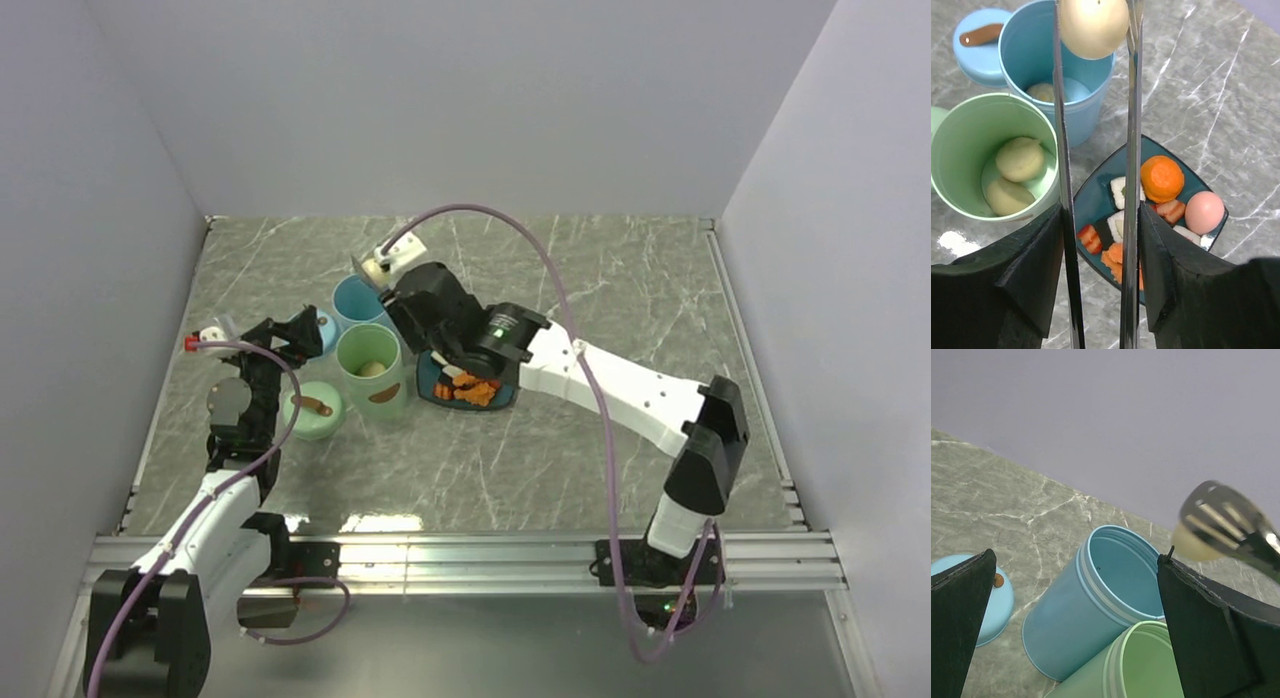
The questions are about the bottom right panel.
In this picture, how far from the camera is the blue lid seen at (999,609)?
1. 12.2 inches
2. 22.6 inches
1
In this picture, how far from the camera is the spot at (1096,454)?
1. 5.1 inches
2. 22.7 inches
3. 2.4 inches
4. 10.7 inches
2
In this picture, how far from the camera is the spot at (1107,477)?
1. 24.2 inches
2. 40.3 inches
1
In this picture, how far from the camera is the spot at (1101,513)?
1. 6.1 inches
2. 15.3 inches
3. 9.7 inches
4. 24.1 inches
4
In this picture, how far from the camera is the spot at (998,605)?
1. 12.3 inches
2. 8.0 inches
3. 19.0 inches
1
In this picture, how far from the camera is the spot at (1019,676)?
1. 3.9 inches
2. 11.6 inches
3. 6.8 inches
2
